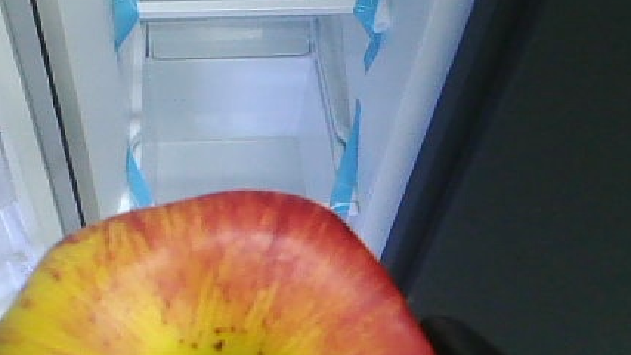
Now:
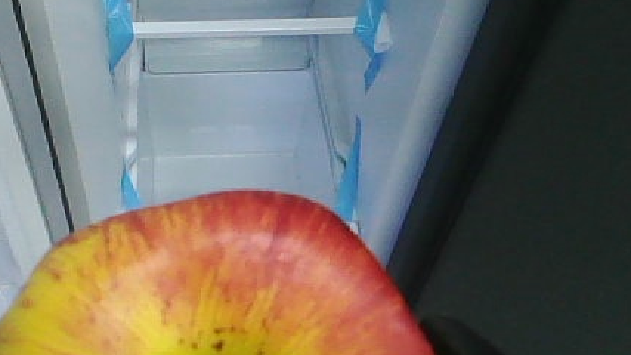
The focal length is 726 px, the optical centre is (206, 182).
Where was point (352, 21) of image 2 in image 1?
[352, 1]
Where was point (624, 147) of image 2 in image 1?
[614, 121]
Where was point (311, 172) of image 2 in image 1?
[311, 156]
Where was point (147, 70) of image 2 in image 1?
[151, 55]
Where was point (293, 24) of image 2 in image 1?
[294, 5]
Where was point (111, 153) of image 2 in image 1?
[116, 133]
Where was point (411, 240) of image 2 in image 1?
[408, 216]
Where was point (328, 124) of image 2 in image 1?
[329, 108]
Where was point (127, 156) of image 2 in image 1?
[132, 137]
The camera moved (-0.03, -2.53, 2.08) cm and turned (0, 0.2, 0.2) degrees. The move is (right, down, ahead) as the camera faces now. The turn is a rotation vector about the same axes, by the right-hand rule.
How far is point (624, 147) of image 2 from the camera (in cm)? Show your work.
Same point in image 1: (614, 121)
Lens distortion: small
Corrected for the turn = (614, 121) rotated by (0, -0.2, -0.2) degrees = (610, 120)
Shift in y = 120 - 147 = -27 px
Pixels from centre = 120 - 182 = -62 px
Depth = (focal length * move down - pixels from centre * move ahead) / shift = (726 * (-2.53) - (-62) * 2.08) / (-27) = (-1836.78 - (-128.96)) / (-27) = -1707.82 / (-27) = 63.3 cm
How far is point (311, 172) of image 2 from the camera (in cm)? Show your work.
Same point in image 1: (311, 156)
Lens distortion: small
Corrected for the turn = (311, 156) rotated by (0, -0.2, -0.2) degrees = (308, 156)
Shift in y = 156 - 172 = -16 px
Pixels from centre = 156 - 182 = -26 px
Depth = (focal length * move down - pixels from centre * move ahead) / shift = (726 * (-2.53) - (-26) * 2.08) / (-16) = (-1836.78 - (-54.08)) / (-16) = -1782.7 / (-16) = 111.4 cm
